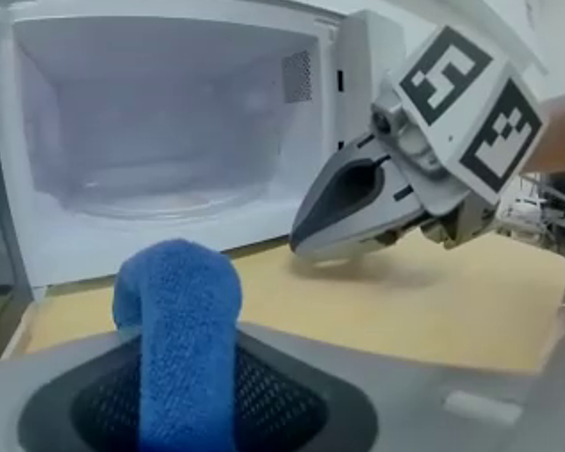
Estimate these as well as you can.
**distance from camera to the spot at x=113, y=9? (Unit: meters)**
Approximately 0.130 meters.

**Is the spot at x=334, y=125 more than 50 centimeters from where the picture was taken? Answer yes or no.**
No.

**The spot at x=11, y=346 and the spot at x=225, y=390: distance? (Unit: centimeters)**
Approximately 15.2 centimeters.

